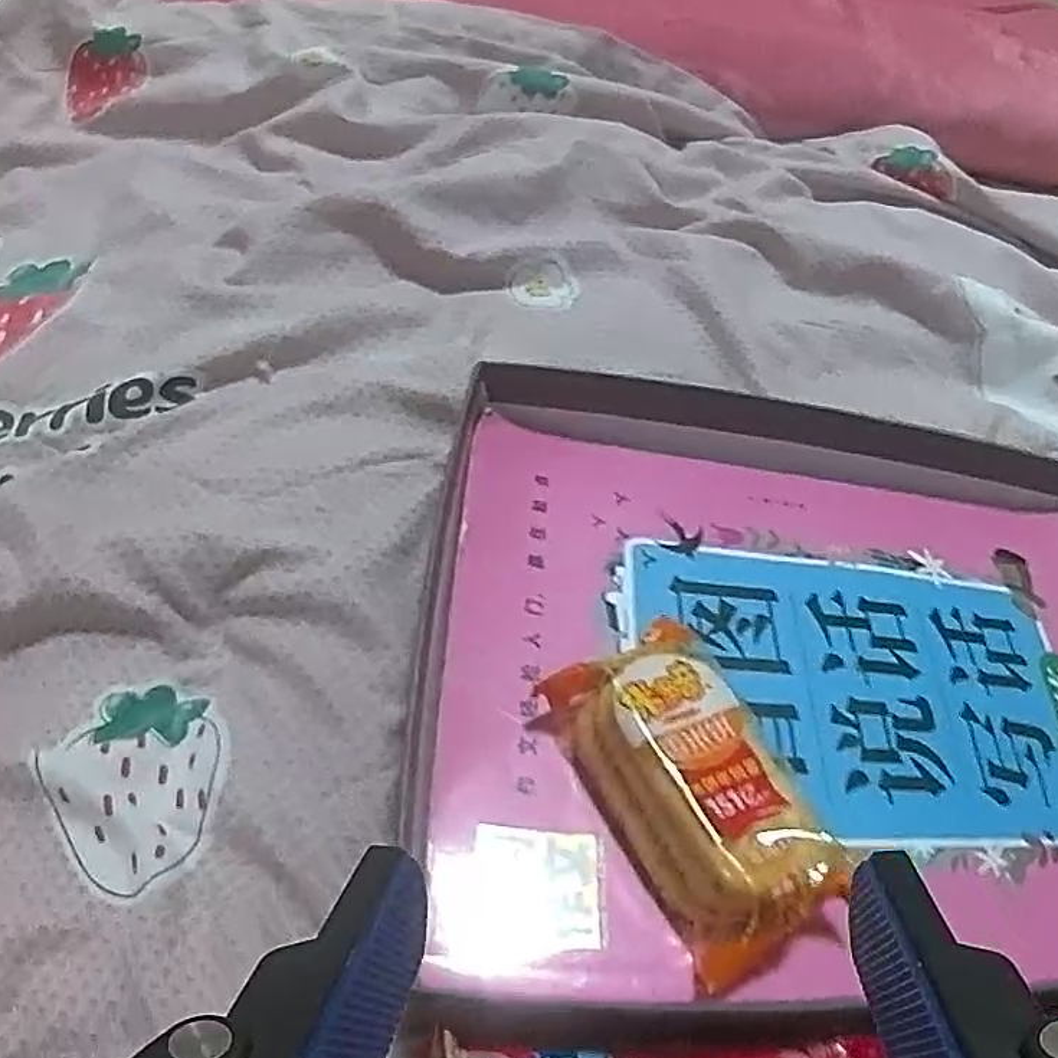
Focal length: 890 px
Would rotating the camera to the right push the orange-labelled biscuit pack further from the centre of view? no
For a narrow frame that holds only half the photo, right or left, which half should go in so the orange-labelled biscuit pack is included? right
